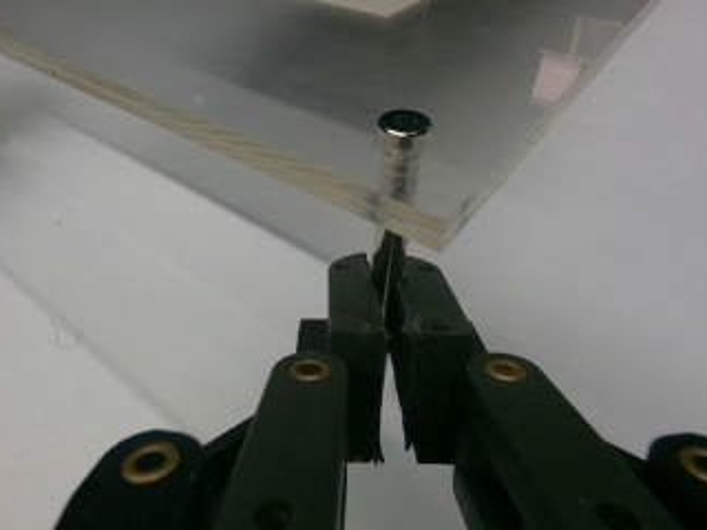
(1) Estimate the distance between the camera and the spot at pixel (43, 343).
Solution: 15.4 centimeters.
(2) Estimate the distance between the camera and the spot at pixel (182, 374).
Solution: 14.3 centimeters.
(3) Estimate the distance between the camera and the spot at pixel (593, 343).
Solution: 13.6 centimeters.
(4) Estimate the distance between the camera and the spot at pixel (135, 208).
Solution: 18.6 centimeters.
